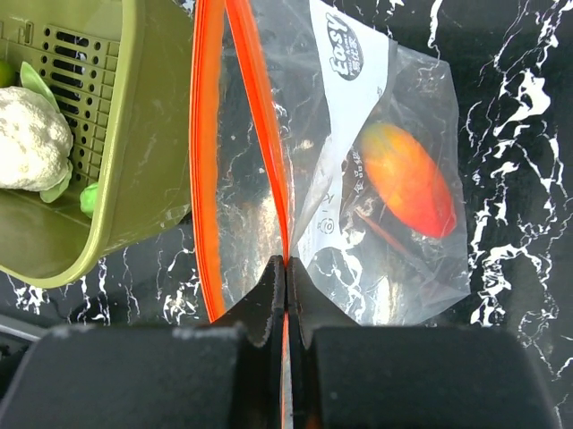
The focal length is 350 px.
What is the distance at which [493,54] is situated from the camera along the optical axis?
303mm

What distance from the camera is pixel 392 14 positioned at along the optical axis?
32.2 cm

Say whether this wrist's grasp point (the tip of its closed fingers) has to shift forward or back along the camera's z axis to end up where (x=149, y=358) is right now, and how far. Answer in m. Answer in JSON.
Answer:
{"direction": "back", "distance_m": 0.118}

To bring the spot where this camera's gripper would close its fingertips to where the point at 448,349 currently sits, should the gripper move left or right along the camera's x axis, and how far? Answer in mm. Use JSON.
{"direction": "right", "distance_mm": 16}

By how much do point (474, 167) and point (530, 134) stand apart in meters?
0.052

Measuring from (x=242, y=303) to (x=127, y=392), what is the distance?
63 millimetres

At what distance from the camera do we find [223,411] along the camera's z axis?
0.107 ft

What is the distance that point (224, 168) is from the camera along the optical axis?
39.7 centimetres

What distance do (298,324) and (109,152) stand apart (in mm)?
210

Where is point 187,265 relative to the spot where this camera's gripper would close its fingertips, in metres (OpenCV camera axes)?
(-0.124, 0.039, 0.282)

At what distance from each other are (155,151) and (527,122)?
32.0 cm

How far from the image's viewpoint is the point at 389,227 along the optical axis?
32.6 centimetres

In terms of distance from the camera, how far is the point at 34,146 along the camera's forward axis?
37.3 cm

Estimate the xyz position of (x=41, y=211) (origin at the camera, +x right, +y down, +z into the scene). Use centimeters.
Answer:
(-28.1, -0.8, 39.2)

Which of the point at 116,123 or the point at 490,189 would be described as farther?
the point at 490,189

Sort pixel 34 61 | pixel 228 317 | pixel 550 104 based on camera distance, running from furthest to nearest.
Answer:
pixel 34 61
pixel 550 104
pixel 228 317

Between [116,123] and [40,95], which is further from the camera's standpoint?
[40,95]

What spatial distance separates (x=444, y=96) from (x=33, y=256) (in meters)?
0.394

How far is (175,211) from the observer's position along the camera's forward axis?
1.187 feet

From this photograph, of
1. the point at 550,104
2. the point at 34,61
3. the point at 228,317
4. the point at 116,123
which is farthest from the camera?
the point at 34,61

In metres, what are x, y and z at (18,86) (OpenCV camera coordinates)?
(-0.338, -0.165, 0.431)

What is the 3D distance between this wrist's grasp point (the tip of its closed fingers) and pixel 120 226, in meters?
0.182

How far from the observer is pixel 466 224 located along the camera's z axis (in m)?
0.330

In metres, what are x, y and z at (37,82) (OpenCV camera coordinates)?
(-0.290, -0.156, 0.397)

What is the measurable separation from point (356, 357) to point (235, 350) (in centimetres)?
1.3

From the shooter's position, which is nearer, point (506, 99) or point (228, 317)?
point (228, 317)

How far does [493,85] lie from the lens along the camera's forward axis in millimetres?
306
